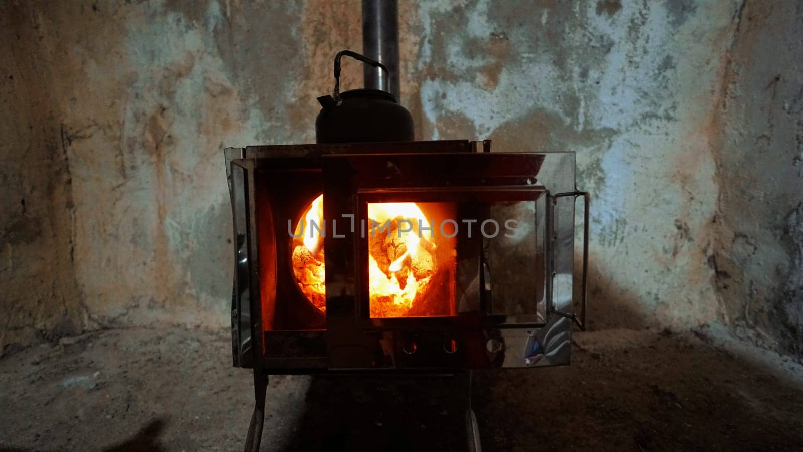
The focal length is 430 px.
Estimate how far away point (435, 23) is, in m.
1.09
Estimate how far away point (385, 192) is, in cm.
62.4
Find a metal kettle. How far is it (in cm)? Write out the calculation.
Pixel: (361, 112)
Edge pixels: (318, 101), (412, 125)
Span in pixels = √((412 − 318)² + (125 − 101)²) = 97 px
Actual span ≈ 17.2 cm
Distance from the camera = focal length × actual span ÷ span in pixels = 430 × 17.2 ÷ 97 = 76.2 cm
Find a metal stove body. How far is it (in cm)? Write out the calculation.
Pixel: (473, 289)
Edge pixels: (235, 256), (582, 256)
Span in pixels = 582 − 235 = 347 px
Actual span ≈ 51.9 cm
Distance from the camera = focal length × actual span ÷ span in pixels = 430 × 51.9 ÷ 347 = 64.3 cm
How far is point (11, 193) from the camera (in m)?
1.05
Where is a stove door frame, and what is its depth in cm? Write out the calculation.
Pixel: (472, 335)
Edge pixels: (327, 272), (572, 251)
Span in pixels = √((572 − 327)² + (272 − 251)²) = 246 px
Actual span ≈ 36.5 cm
Distance from the camera = focal length × actual span ÷ span in pixels = 430 × 36.5 ÷ 246 = 63.8 cm
